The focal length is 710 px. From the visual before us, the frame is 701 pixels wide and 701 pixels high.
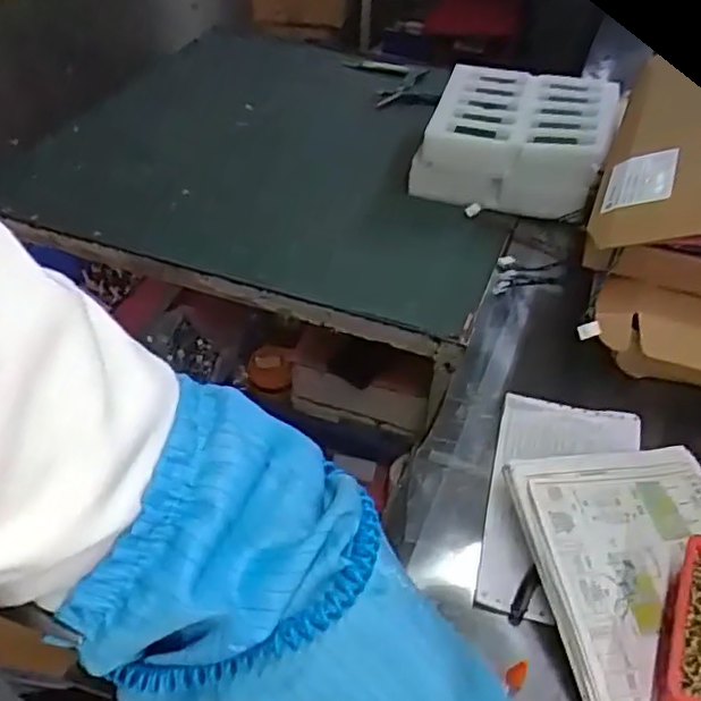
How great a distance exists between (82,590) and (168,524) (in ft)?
0.104

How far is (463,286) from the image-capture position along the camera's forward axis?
0.996 m

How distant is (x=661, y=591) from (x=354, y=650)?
0.486 m

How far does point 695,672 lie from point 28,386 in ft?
1.755

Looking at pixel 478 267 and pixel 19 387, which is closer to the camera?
pixel 19 387

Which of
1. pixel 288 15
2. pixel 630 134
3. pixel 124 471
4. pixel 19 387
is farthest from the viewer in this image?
pixel 288 15

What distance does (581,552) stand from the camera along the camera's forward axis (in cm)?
60.9

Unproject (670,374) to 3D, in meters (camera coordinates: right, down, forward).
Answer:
(0.335, 0.026, 0.738)

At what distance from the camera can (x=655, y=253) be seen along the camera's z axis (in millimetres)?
717

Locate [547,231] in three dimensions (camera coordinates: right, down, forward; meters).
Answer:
(0.289, -0.174, 1.035)

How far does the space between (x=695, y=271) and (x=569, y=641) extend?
39.3cm

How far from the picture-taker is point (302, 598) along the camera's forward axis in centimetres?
22.7

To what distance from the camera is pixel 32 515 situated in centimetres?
18.4

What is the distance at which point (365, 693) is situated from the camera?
22.6 cm

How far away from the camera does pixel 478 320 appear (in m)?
0.856

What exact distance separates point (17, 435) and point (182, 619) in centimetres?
6.9

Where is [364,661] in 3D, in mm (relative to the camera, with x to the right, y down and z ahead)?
(5, 101, 228)

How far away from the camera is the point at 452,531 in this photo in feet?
2.149

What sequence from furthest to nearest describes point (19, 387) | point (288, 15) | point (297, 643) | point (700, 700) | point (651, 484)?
point (288, 15) → point (651, 484) → point (700, 700) → point (297, 643) → point (19, 387)

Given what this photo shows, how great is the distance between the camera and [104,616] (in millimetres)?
210

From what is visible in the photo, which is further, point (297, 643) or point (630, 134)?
point (630, 134)

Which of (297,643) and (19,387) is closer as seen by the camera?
(19,387)

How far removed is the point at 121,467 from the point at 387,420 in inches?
37.61
